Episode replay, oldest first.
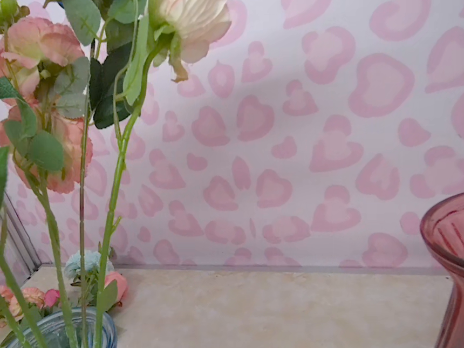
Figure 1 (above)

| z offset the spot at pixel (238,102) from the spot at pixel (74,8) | 11.6 inches |
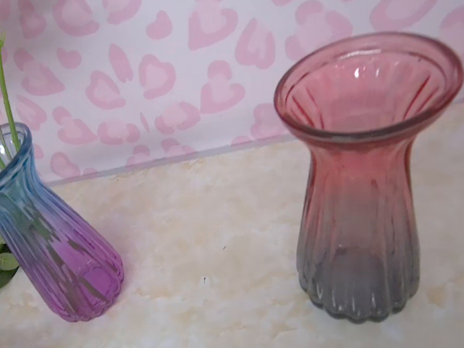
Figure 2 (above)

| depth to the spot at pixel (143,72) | 21.1 inches |
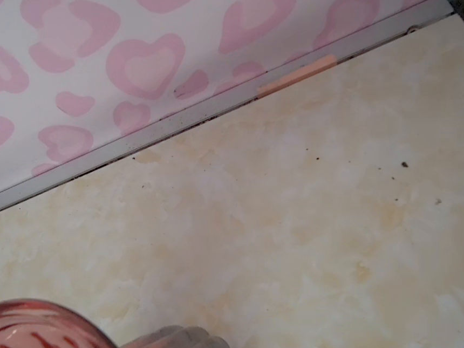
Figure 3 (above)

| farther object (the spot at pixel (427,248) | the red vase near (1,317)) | The spot at pixel (427,248) |
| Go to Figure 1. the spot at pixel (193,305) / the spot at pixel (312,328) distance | 7.4 inches |
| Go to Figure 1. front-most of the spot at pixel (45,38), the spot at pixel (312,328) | The spot at pixel (45,38) |
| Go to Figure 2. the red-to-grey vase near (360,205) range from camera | 10.7 inches |
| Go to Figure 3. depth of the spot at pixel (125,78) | 13.3 inches |
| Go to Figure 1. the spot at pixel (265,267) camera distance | 25.5 inches |
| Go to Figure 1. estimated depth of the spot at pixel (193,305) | 22.7 inches |
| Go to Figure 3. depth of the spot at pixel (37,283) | 12.8 inches |
